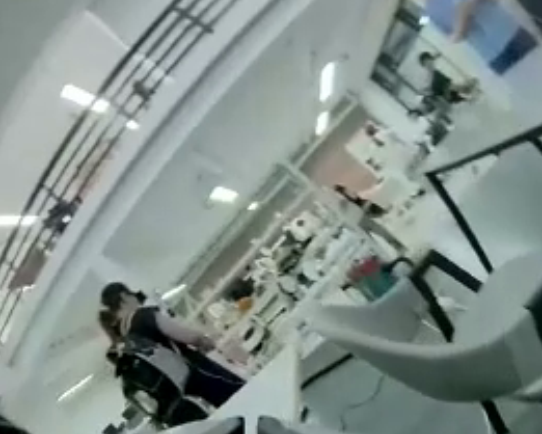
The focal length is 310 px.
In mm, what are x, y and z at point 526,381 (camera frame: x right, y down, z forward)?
(378, 223, 348)

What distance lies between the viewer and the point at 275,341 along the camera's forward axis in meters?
3.03

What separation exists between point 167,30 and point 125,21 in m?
0.68

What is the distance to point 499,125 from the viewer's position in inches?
30.60

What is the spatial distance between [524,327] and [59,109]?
6.31 m

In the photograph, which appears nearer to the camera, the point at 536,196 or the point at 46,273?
the point at 536,196

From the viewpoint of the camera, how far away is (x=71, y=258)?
3.10m

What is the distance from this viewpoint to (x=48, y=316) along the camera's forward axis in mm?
3143

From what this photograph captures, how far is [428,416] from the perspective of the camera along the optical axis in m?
1.09

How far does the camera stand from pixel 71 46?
13.800 feet

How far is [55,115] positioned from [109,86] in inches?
95.82

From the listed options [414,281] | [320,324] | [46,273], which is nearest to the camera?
[320,324]

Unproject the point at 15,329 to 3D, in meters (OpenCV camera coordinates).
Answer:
(-3.260, 1.327, 3.121)

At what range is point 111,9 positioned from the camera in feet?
11.23

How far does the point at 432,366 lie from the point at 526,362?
13.7 cm

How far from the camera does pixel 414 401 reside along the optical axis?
4.092 ft

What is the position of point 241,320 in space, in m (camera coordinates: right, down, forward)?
(-0.303, 1.086, 3.155)

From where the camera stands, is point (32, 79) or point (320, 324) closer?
point (320, 324)

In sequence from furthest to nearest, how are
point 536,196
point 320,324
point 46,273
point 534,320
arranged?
point 46,273 → point 536,196 → point 320,324 → point 534,320

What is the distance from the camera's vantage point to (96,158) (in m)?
3.44

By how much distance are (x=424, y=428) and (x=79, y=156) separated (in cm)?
417.6

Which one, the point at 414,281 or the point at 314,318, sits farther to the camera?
the point at 414,281

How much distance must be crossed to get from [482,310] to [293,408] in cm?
58.9
